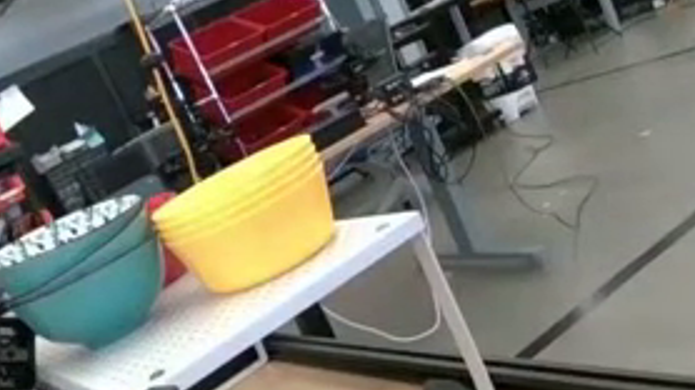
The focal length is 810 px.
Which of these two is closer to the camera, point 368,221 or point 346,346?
point 368,221

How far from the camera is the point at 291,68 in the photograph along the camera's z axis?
4774mm

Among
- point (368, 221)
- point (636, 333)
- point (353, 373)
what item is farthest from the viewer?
point (636, 333)

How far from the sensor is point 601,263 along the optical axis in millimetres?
2936

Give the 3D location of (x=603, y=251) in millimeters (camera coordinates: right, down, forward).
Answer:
(882, 208, 3022)

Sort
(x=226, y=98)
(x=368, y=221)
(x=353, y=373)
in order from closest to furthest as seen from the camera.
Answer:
1. (x=368, y=221)
2. (x=353, y=373)
3. (x=226, y=98)

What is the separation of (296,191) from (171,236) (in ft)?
0.29

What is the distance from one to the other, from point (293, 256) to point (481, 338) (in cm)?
231.4

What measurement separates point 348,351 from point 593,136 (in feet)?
13.06

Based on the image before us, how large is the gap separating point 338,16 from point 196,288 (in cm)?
456.6

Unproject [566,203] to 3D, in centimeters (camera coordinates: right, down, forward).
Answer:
(90.7, 4.9, 365.4)

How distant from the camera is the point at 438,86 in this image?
300.4 cm

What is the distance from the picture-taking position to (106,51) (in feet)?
14.70

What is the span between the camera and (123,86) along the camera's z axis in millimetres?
4517

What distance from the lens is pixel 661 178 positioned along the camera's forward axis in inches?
136.40

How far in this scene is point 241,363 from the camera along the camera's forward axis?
2.685ft

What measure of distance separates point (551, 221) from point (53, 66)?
106.52 inches

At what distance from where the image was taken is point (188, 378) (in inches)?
16.35

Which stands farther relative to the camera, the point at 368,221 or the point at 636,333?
the point at 636,333

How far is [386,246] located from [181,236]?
12.9 cm

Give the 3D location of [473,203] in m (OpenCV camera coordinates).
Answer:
(0.602, 0.055, 4.191)

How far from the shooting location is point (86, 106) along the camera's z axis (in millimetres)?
4416
